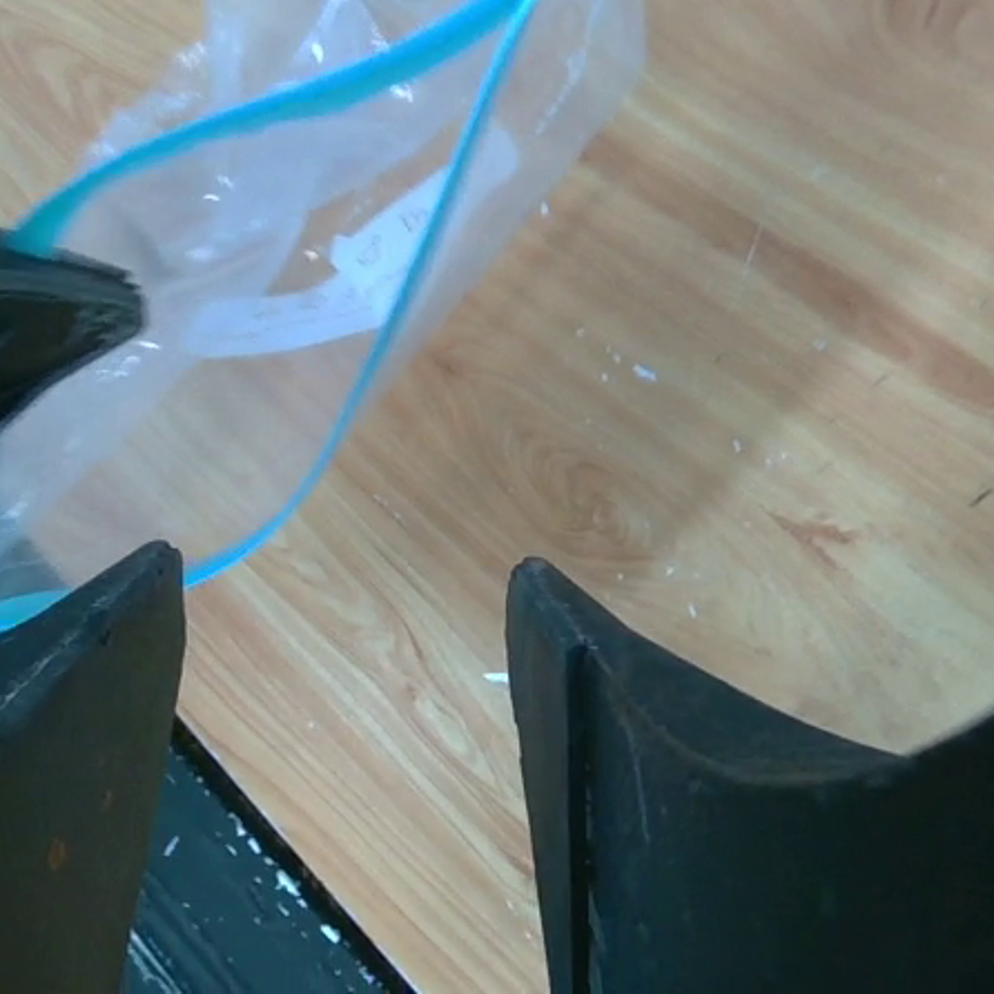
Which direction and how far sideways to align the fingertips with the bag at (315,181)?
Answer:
0.021 meters to the left.
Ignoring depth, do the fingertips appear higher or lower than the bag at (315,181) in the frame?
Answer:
Lower.
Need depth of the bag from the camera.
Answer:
0.378 meters.
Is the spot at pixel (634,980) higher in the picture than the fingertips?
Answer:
No.
